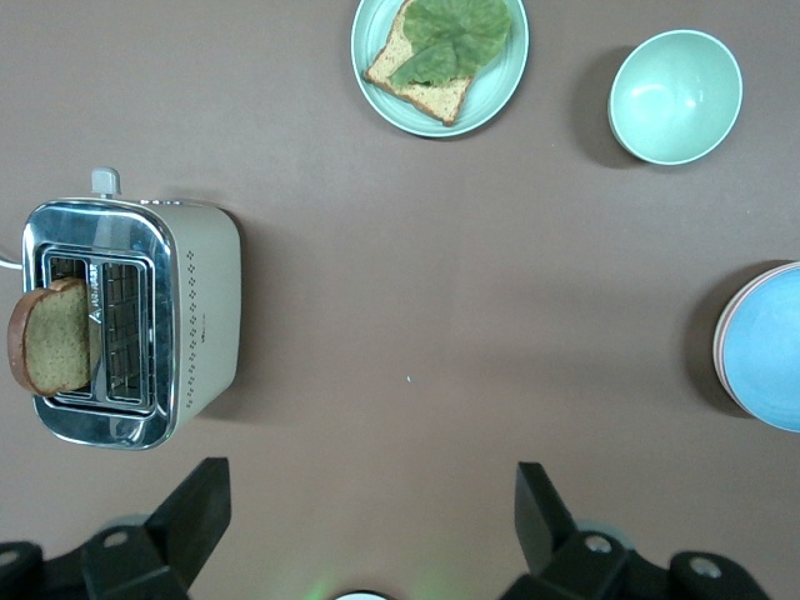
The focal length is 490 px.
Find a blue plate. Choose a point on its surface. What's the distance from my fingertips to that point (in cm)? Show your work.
Where the fingertips would meet: pixel (373, 488), depth ≈ 16.4 cm
Blue plate: pixel (756, 340), depth ≈ 58.0 cm
Ahead = object depth − fingertip depth = 58.0 − 16.4 = 41.6 cm
Right of the fingertips ≈ 43.7 cm
Down from the fingertips ≈ -2.0 cm
Straight-line distance = √(ahead² + right² + down²) = √(41.6² + 43.7² + (-2.0)²) = 60.4 cm
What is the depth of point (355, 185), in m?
0.599
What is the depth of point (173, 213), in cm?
48.2
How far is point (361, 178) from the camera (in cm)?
59.7
